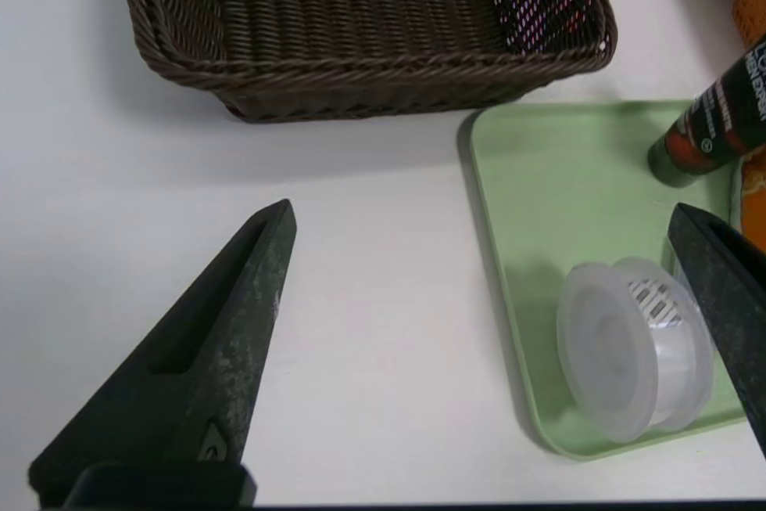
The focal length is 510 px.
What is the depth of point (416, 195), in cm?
38.1
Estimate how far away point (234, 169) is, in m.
0.359
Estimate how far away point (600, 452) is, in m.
0.331
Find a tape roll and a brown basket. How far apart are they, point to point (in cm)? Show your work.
Tape roll: at (634, 345), depth ≈ 27.1 cm
Brown basket: at (368, 76), depth ≈ 29.4 cm
Gap across the image ≈ 21.1 cm
Depth gap = 29.4 − 27.1 = 2.3 cm
Straight-line distance = √(gap across the image² + depth gap²) = √(21.1² + 2.3²) = 21.2 cm
